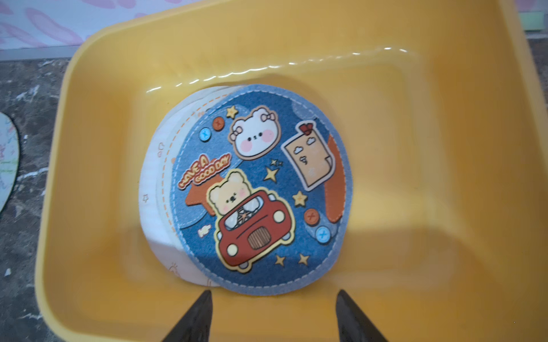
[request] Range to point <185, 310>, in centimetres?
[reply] Estimated at 16.2cm.
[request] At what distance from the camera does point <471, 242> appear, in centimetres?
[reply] Maybe 14.7cm.
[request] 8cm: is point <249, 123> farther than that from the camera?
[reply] Yes.
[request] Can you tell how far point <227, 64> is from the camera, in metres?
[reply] Estimated at 0.210m.
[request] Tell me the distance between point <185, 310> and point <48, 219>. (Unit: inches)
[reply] I get 5.3in.
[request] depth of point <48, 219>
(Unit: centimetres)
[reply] I'd say 15.9cm.
